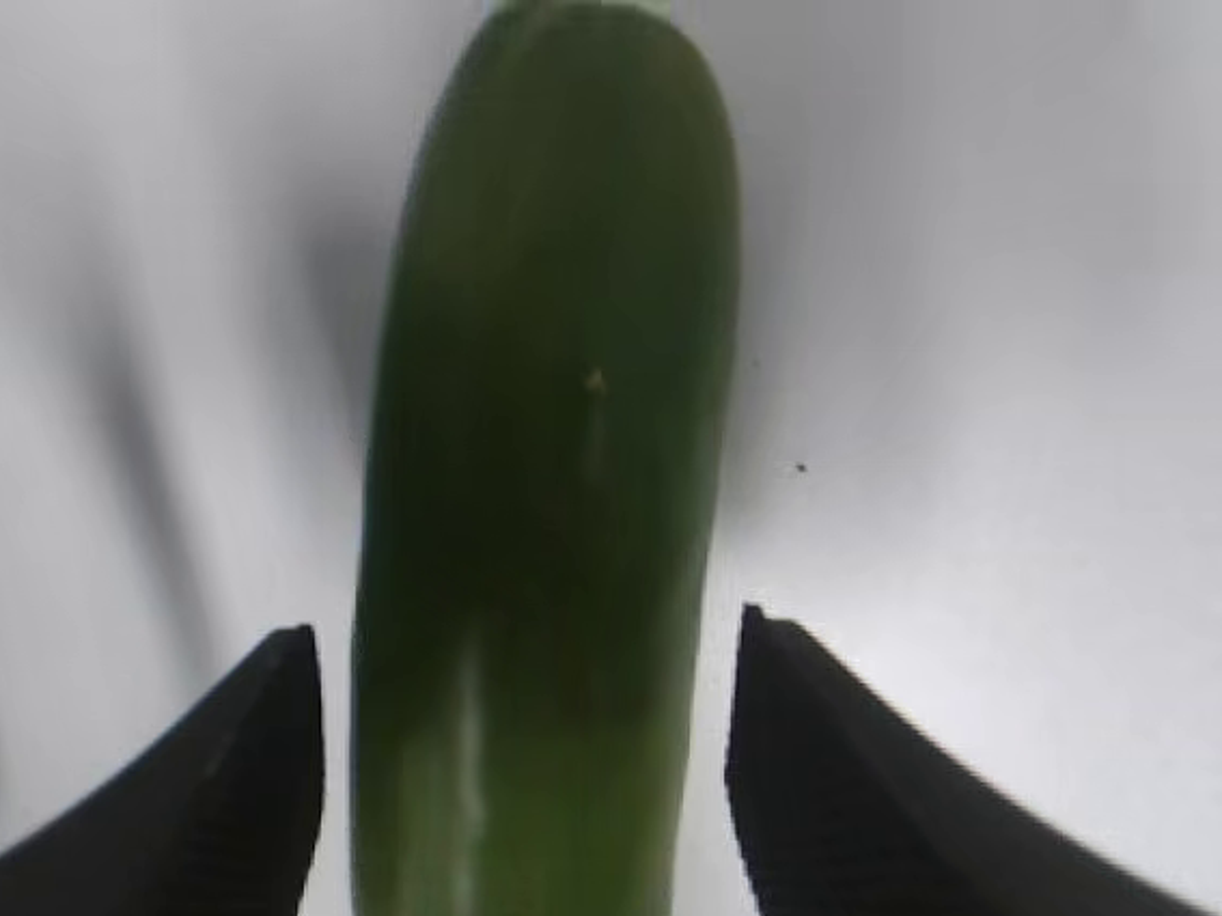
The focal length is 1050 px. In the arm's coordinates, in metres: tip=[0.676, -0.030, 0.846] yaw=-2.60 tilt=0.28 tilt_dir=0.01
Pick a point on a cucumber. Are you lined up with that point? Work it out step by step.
Cucumber: at (544, 542)
Spot straight below the gripper: (527, 699)
Error right in the picture ≈ 0.002 m
Error up in the picture ≈ 0.020 m
Picture right, in the arm's axes = (cos(yaw), sin(yaw)) = (cos(-2.60), sin(-2.60)) = (-0.857, -0.516)
Picture up, in the arm's axes = (-sin(yaw), cos(yaw)) = (0.516, -0.857)
Move = error right · picture right + error up · picture up = 0.002 · (-0.857, -0.516) + 0.020 · (0.516, -0.857) = (0.009, -0.018) m
Goal = tip + move = (0.676, -0.030) + (0.009, -0.018) = (0.685, -0.048) m
Distance to move = √(0.009² + (-0.018)²) = 0.02012 m
Lined up (within 0.02 m)? 0.02012 ≥ 0.02, so no
